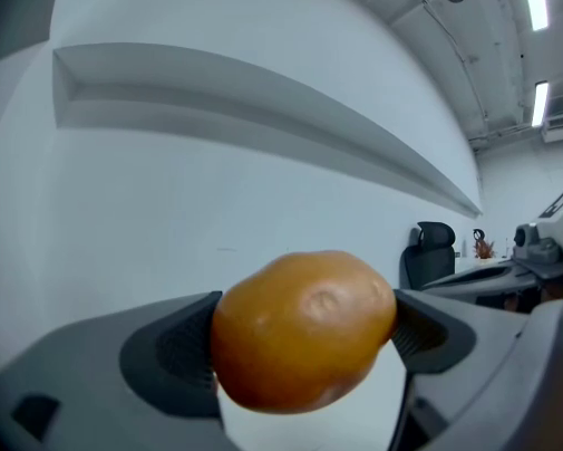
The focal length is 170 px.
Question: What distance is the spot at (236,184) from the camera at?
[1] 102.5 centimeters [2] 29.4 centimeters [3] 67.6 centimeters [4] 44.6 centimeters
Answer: 4

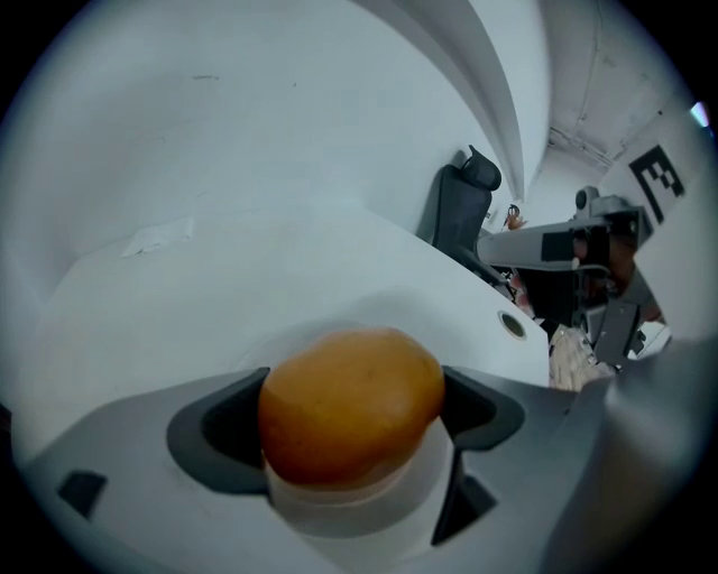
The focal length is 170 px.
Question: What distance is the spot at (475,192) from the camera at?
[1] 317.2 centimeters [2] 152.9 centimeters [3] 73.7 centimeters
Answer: 3

